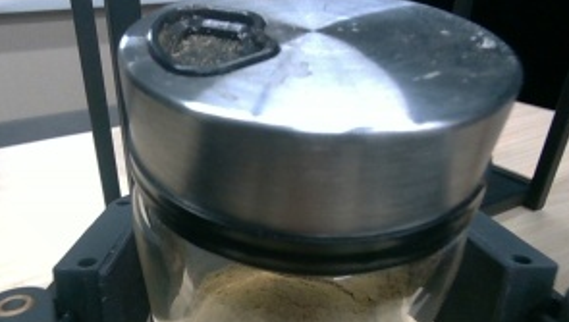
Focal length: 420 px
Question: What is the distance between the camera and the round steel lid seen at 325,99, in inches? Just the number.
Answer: 2.2

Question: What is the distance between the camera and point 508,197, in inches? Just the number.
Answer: 9.7

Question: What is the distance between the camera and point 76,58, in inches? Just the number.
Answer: 49.1

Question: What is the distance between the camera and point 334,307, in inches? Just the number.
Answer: 2.5

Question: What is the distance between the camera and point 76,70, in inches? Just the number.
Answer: 49.5

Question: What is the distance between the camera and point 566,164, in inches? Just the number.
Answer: 12.5

